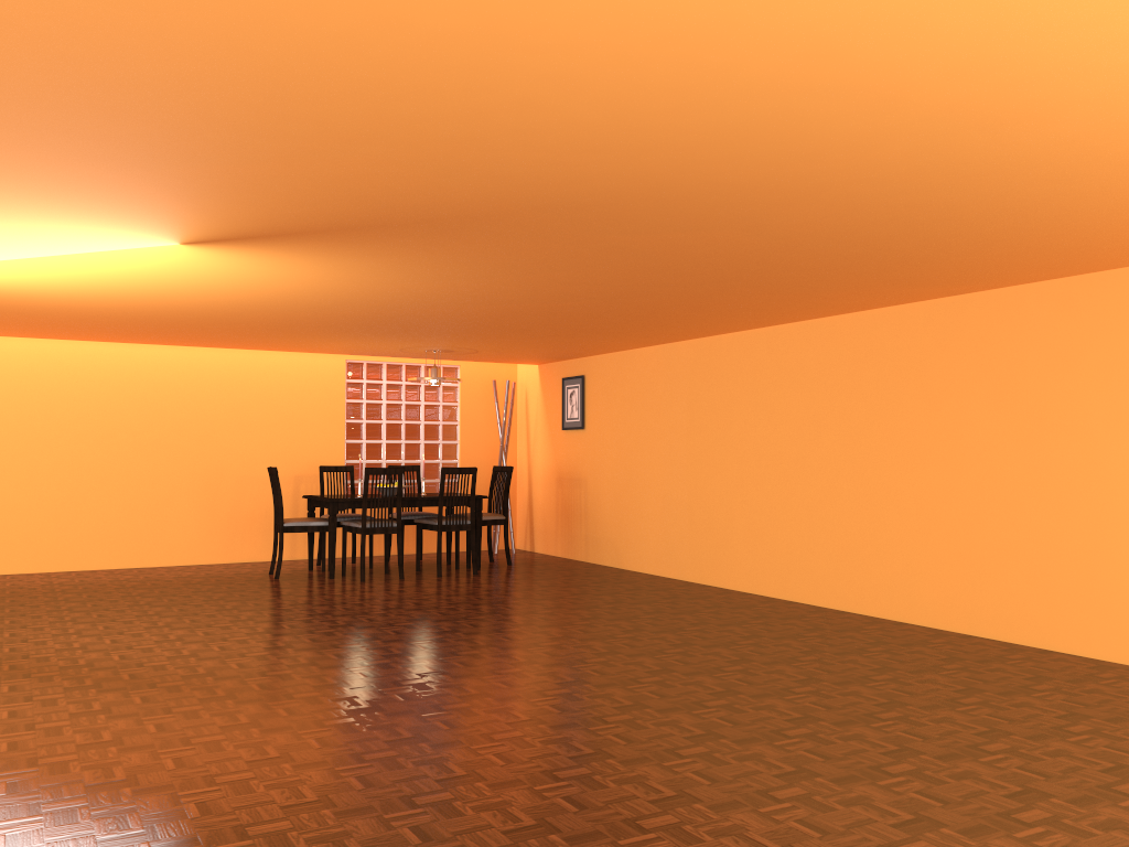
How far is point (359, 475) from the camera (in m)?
7.330
